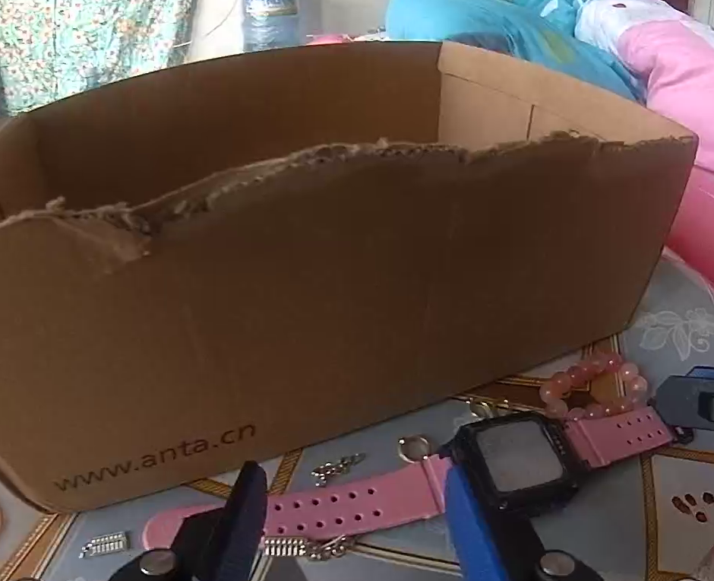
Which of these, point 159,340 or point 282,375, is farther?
point 282,375

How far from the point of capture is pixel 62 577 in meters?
0.118

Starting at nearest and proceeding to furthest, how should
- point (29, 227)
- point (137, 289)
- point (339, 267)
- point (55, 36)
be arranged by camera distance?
point (29, 227)
point (137, 289)
point (339, 267)
point (55, 36)

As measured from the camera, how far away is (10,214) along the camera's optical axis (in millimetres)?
180

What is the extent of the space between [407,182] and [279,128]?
0.783 feet

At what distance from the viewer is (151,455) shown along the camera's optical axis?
139mm

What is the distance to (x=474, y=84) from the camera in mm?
303

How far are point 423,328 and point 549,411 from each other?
0.073 m

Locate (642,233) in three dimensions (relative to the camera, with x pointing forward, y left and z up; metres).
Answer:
(0.182, -0.128, 0.030)

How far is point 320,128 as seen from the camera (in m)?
0.340

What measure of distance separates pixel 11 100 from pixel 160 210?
2.205 metres

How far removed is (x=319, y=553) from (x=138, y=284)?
103 mm

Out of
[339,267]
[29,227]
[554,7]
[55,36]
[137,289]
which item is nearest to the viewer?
[29,227]

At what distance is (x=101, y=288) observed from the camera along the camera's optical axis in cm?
10.0

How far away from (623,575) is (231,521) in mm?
140

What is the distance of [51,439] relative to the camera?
11.7 centimetres

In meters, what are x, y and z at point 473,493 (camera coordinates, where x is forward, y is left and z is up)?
(0.096, -0.027, -0.045)

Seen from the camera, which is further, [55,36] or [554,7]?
[55,36]

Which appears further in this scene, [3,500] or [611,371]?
[611,371]

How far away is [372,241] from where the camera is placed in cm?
12.7

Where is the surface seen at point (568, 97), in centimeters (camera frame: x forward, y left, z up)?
(22.8, -11.7, 11.2)

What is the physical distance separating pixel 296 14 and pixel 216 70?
186.7 cm

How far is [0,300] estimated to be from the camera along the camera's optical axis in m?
0.088
